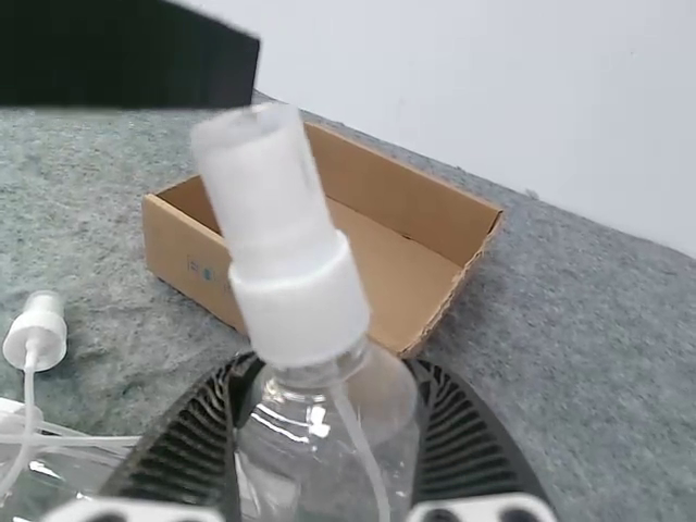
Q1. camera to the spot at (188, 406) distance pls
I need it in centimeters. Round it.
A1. 10 centimeters, roughly.

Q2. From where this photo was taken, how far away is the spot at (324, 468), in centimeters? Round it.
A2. 10 centimeters, roughly.

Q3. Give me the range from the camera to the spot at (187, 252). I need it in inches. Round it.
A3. The spot at (187, 252) sits about 10 inches away.

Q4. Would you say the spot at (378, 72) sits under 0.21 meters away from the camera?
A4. No

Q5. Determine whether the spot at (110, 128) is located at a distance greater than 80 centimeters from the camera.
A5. No

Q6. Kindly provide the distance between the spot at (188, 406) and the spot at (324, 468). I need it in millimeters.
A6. Somewhere around 31 millimeters.

